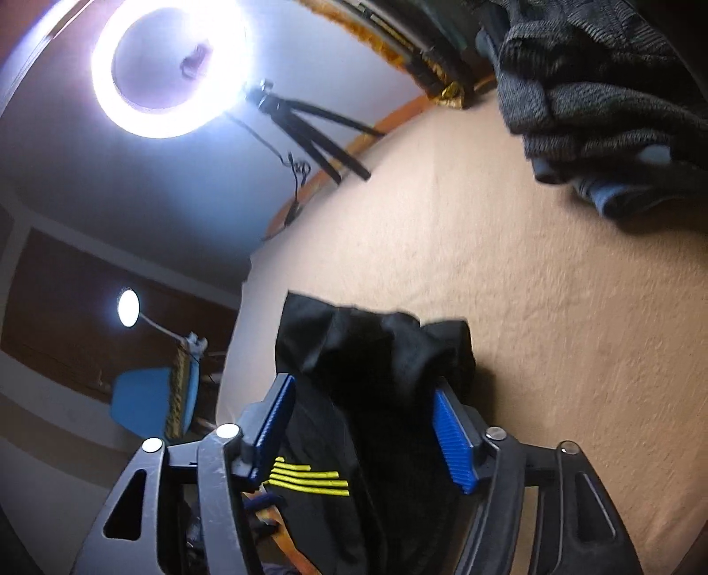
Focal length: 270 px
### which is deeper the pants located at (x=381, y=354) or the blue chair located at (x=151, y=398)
the blue chair

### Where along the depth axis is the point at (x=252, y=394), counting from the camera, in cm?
42.8 centimetres

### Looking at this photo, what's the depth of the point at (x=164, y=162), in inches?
21.1 inches

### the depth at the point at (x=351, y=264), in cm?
30.3 centimetres

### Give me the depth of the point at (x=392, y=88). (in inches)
12.4 inches

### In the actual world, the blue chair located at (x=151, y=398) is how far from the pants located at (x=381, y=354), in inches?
52.7 inches

